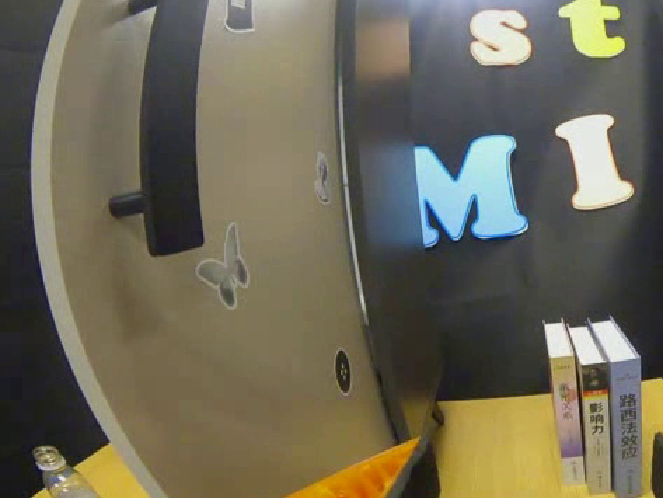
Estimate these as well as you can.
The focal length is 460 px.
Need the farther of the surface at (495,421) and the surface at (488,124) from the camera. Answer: the surface at (488,124)
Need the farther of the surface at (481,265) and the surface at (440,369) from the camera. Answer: the surface at (481,265)
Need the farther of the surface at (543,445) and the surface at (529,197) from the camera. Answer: the surface at (529,197)
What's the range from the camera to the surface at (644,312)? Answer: 82.8 cm
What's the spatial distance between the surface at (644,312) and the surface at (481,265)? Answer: 41.0 cm
